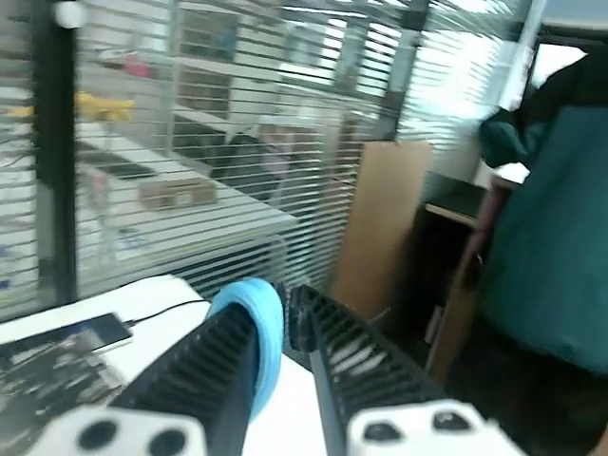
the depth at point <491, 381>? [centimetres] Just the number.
115.5

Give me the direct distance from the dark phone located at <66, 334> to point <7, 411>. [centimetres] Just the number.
15.3

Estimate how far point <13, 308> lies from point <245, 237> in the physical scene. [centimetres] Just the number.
49.0

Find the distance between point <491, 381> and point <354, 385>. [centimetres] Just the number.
122.5

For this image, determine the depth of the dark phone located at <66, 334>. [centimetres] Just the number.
62.7

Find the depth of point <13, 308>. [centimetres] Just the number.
66.5

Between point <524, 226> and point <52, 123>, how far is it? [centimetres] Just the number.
95.8

